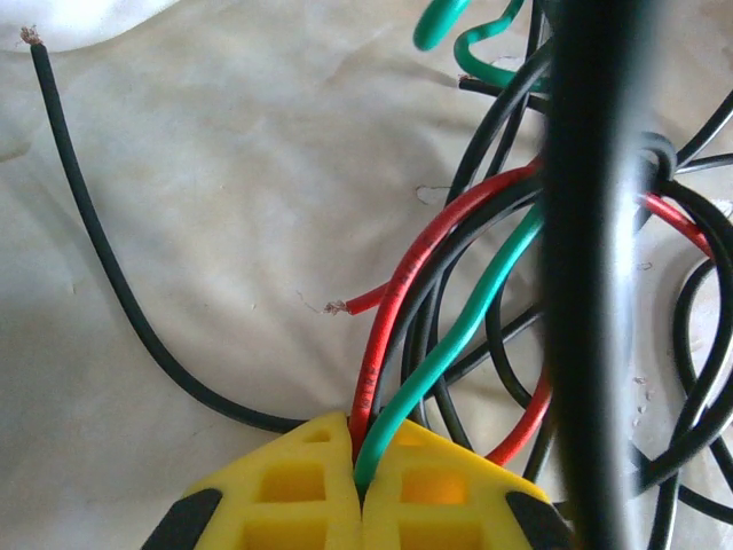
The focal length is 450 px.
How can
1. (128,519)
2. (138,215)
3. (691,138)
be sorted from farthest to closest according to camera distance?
(691,138) > (138,215) > (128,519)

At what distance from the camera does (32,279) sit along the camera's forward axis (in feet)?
0.339

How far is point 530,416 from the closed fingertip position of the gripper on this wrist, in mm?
37

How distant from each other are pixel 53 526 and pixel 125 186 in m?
0.076

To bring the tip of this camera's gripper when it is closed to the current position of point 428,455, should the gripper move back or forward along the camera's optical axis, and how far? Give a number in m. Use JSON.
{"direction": "back", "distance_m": 0.019}

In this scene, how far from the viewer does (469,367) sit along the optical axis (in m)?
0.104

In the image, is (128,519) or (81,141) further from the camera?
(81,141)

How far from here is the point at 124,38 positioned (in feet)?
0.415

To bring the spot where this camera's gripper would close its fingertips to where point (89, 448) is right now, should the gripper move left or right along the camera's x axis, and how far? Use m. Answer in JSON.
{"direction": "left", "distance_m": 0.057}

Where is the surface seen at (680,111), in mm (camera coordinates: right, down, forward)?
(98, -51, 135)

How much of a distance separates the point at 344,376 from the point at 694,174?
0.116 metres

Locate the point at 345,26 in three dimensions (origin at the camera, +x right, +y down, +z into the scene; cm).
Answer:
(-0.4, -7.6, 13.4)

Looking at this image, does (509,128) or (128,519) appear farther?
(509,128)

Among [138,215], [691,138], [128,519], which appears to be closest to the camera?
[128,519]

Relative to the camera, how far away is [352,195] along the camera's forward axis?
117 mm

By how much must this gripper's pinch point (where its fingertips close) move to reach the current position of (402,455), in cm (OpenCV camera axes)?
(0.6, -0.5, -1.9)

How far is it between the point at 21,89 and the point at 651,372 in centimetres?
17.7

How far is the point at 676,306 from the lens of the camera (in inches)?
4.52

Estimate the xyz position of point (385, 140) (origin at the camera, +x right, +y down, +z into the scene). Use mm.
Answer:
(7, -38, 123)

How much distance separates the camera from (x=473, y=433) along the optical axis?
101 millimetres

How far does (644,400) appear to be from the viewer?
4.20 inches

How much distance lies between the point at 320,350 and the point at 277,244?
2.8 centimetres

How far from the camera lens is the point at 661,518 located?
0.097 meters

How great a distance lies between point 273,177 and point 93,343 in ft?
0.189

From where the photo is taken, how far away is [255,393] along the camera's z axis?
10.0 centimetres
